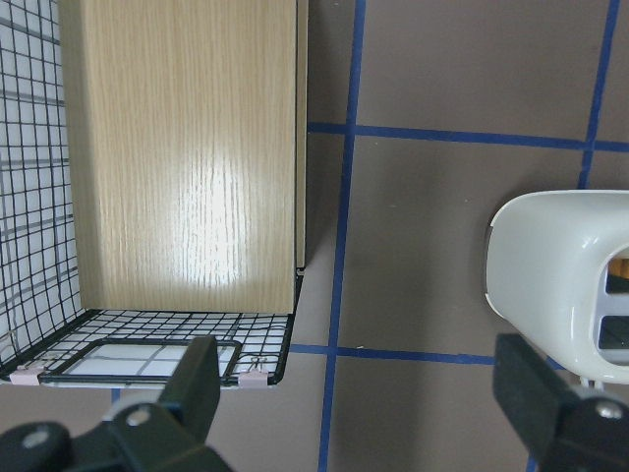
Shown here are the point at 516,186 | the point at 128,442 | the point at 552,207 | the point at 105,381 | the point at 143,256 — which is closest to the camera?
the point at 128,442

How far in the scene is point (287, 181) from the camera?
0.45m

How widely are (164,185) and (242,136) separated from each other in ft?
0.28

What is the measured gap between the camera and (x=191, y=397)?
0.12 m

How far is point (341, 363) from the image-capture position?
49.2 cm

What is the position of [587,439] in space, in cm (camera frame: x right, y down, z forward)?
(5.8, 4.4, 9.8)

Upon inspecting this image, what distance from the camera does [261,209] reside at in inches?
17.52

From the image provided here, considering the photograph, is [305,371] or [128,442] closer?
[128,442]

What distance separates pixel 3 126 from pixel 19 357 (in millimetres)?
183

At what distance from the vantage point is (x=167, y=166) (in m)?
0.42

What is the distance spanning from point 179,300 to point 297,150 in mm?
186

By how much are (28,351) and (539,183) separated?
49.4 centimetres

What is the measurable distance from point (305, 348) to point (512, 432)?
0.811 ft

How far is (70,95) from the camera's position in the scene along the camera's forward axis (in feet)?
1.32

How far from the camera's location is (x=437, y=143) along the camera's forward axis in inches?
18.32

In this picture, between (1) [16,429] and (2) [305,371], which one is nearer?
(1) [16,429]

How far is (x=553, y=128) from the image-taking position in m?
0.46

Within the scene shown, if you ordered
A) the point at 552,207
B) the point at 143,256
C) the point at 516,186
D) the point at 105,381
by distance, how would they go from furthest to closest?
the point at 516,186, the point at 143,256, the point at 552,207, the point at 105,381

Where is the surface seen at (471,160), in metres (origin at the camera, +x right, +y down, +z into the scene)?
(0.156, -0.076, 0.467)

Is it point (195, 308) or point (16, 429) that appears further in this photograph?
point (195, 308)

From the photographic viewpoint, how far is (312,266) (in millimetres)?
477

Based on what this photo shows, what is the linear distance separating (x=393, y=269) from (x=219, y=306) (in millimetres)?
183

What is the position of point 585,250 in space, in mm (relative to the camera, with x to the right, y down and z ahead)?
(187, 11, 319)
